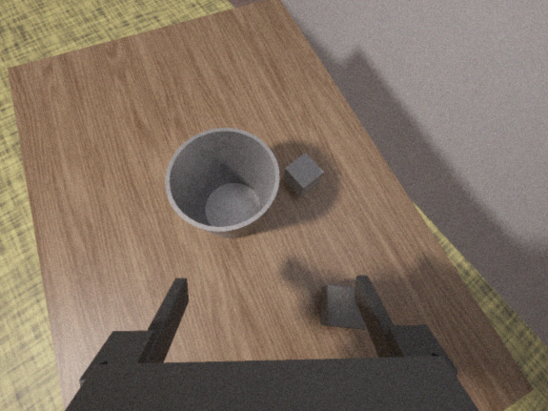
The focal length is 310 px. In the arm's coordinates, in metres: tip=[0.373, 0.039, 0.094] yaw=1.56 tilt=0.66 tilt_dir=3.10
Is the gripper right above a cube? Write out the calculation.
Cube: at (340, 308)
Spot straight below the gripper: (270, 295)
Error right in the image ≈ 0.054 m
Error up in the image ≈ -0.011 m
Image right, in the arm's axes = (cos(yaw), sin(yaw)) = (cos(1.56), sin(1.56)) = (0.011, 1.000)
Image up, in the arm's axes = (-sin(yaw), cos(yaw)) = (-1.000, 0.011)
Move = error right · image right + error up · image up = 0.054 · (0.011, 1.000) + (-0.011) · (-1.000, 0.011) = (0.012, 0.054) m
New position = tip + move = (0.373, 0.039) + (0.012, 0.054) = (0.385, 0.093) m
Length of the move = √(0.012² + 0.054²) = 0.055 m
Lined up (within 0.02 m)? 0.055 ≥ 0.02, so no
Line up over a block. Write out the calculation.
Block: at (303, 174)
Spot straight below the gripper: (270, 295)
Error right in the image ≈ 0.030 m
Error up in the image ≈ 0.102 m
Image right, in the arm's axes = (cos(yaw), sin(yaw)) = (cos(1.56), sin(1.56)) = (0.011, 1.000)
Image up, in the arm's axes = (-sin(yaw), cos(yaw)) = (-1.000, 0.011)
Move = error right · image right + error up · image up = 0.030 · (0.011, 1.000) + 0.102 · (-1.000, 0.011) = (-0.102, 0.031) m
New position = tip + move = (0.373, 0.039) + (-0.102, 0.031) = (0.271, 0.070) m
Length of the move = √((-0.102)² + 0.031²) = 0.107 m
Lined up already (within 0.02 m)? 0.107 ≥ 0.02, so no
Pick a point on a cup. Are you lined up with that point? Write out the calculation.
Cup: at (222, 181)
Spot straight below the gripper: (270, 295)
Error right in the image ≈ -0.046 m
Error up in the image ≈ 0.103 m
Image right, in the arm's axes = (cos(yaw), sin(yaw)) = (cos(1.56), sin(1.56)) = (0.011, 1.000)
Image up, in the arm's axes = (-sin(yaw), cos(yaw)) = (-1.000, 0.011)
Move = error right · image right + error up · image up = -0.046 · (0.011, 1.000) + 0.103 · (-1.000, 0.011) = (-0.104, -0.045) m
New position = tip + move = (0.373, 0.039) + (-0.104, -0.045) = (0.269, -0.006) m
Length of the move = √((-0.104)² + (-0.045)²) = 0.113 m
Lined up (within 0.02 m)? 0.113 ≥ 0.02, so no
